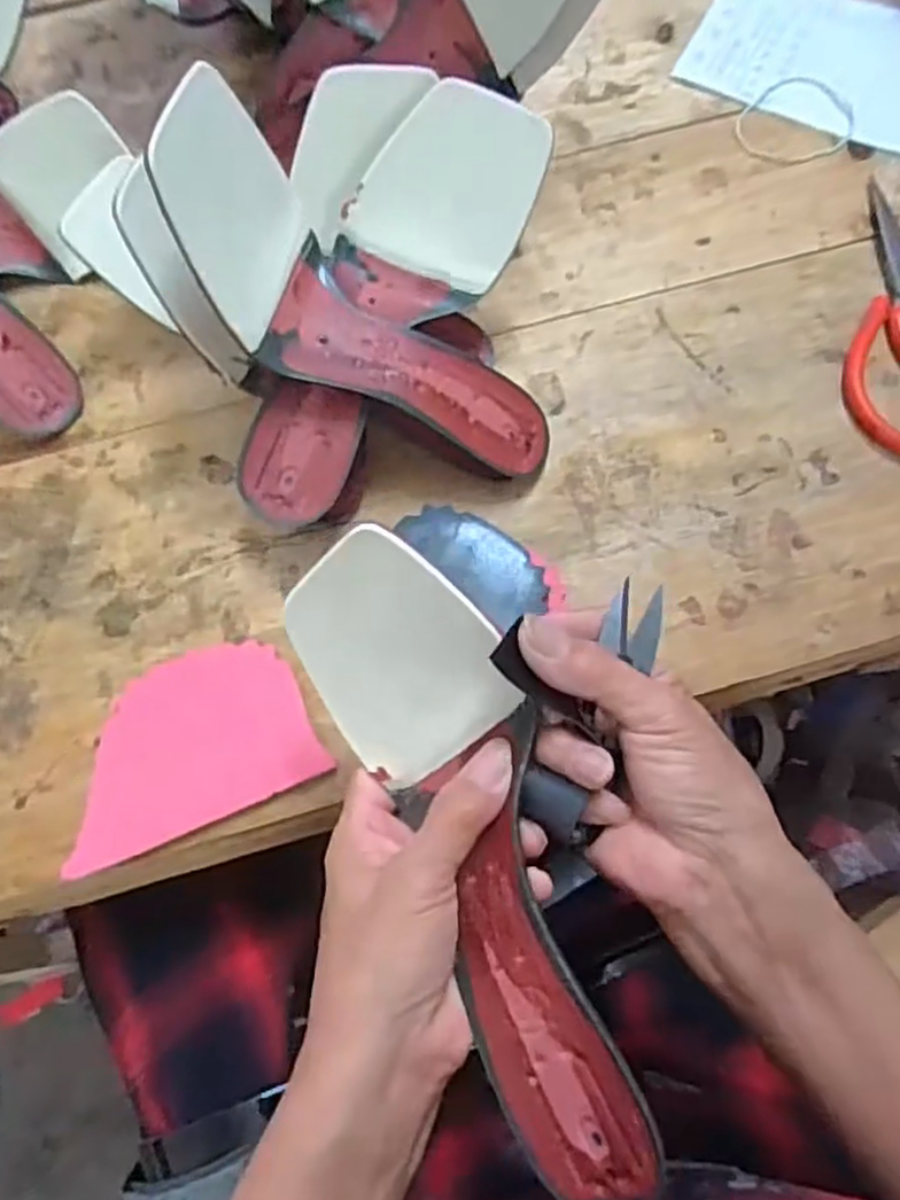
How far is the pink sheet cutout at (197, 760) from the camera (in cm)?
40.1
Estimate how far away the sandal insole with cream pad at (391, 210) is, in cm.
40.4
